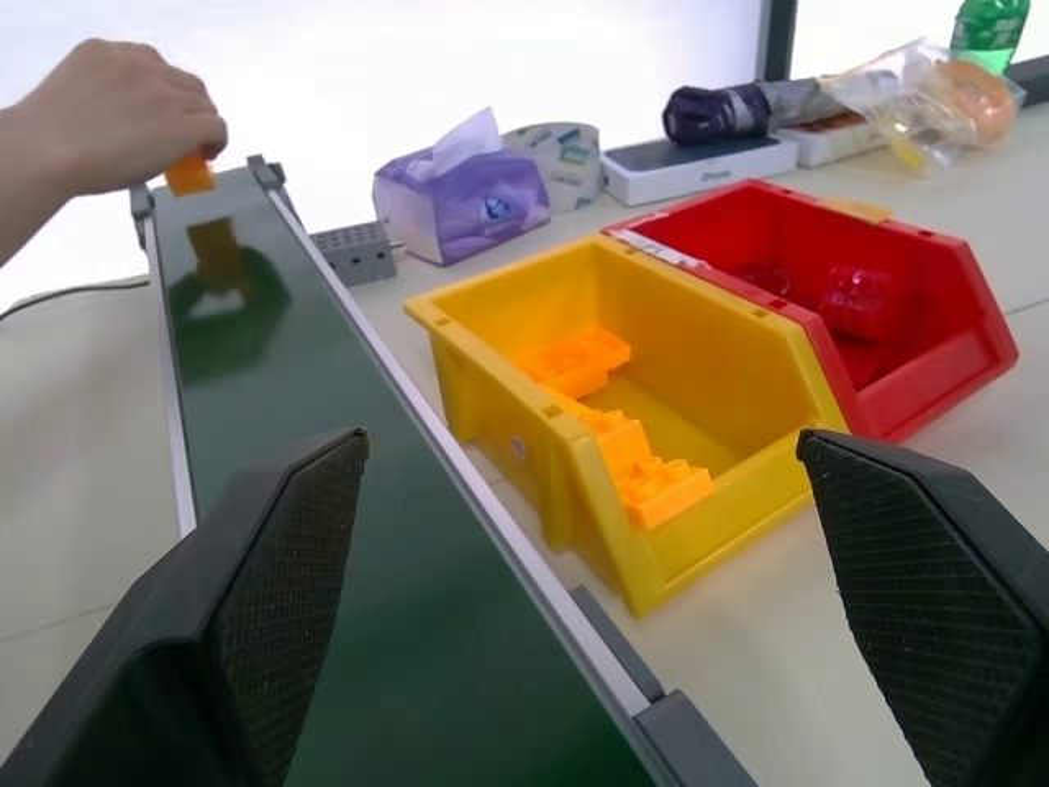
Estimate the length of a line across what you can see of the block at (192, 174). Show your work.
True size ≈ 2.9 cm
Endpoints: (168, 180), (211, 171)
Size in the image = √((211 - 168)² + (180 - 171)²) = 44 px
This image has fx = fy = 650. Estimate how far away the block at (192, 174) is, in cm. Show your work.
Distance = focal length × true size / size in the image = 650 × 2.9 / 44 = 42.8 cm
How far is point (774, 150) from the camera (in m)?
0.623
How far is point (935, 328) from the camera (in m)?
0.326
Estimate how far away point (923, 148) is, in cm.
56.7
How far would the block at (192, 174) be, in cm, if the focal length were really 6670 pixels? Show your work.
Distance = focal length × true size / size in the image = 6670 × 2.9 / 44 = 439.6 cm
